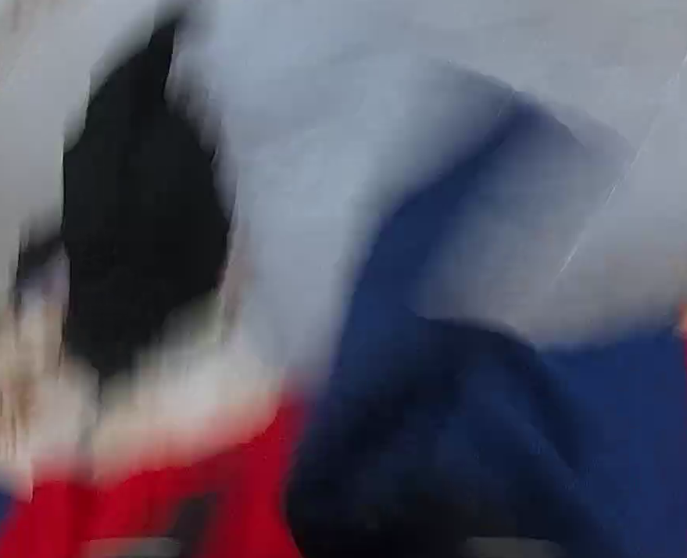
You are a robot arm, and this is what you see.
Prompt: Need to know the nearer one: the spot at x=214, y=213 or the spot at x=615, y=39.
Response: the spot at x=615, y=39

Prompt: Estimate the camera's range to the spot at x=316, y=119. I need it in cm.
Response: 33.3 cm

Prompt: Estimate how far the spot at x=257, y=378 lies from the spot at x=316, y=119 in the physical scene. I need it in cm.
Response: 21.4 cm

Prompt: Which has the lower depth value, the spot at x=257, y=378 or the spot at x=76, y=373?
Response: the spot at x=257, y=378

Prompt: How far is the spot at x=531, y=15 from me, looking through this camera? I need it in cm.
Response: 29.2 cm

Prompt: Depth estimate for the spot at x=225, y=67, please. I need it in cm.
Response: 36.6 cm

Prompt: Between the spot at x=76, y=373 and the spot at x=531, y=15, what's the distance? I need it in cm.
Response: 57.0 cm

